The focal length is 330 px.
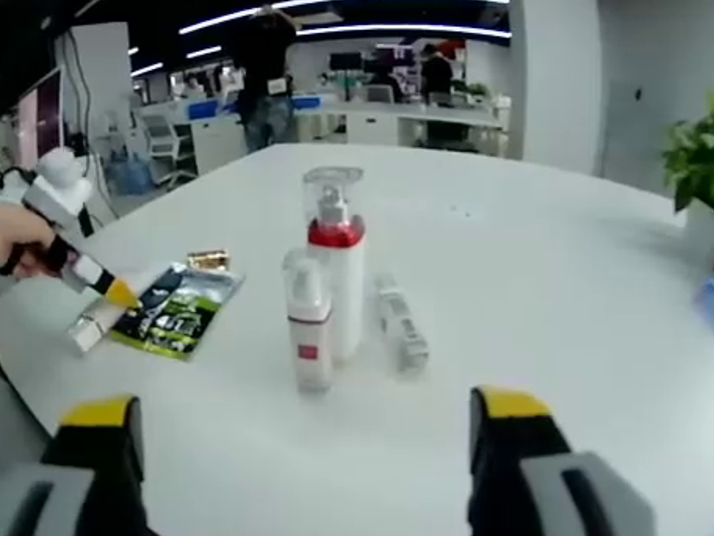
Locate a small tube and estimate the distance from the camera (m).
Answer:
[400,322], 0.294 m

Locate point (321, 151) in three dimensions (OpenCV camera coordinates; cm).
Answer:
(-11.2, -39.4, 105.8)

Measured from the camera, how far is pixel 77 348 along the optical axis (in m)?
0.264

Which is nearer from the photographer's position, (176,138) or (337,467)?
(337,467)

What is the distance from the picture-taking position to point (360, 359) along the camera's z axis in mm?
294

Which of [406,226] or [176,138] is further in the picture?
[176,138]

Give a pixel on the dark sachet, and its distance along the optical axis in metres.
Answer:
(177, 311), 0.334 metres

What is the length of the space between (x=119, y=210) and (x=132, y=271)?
3008 millimetres

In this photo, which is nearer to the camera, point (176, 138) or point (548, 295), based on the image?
point (548, 295)

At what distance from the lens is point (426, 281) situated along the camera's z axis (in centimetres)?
40.0

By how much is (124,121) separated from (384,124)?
3289mm

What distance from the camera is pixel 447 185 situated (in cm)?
73.2

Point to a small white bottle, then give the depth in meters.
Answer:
(309, 331), 0.221 meters

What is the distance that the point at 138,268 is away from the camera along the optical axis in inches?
16.34

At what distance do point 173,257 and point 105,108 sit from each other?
458.7 centimetres

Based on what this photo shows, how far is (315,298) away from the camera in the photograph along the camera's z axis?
0.213 m

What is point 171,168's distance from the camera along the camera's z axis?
3047 mm

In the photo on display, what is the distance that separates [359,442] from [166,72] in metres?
5.919

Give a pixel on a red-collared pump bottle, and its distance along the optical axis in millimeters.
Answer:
(335,260), 232 millimeters

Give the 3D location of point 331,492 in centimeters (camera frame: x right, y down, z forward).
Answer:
(-1.1, 15.2, 18.3)

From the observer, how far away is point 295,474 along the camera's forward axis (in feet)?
0.638
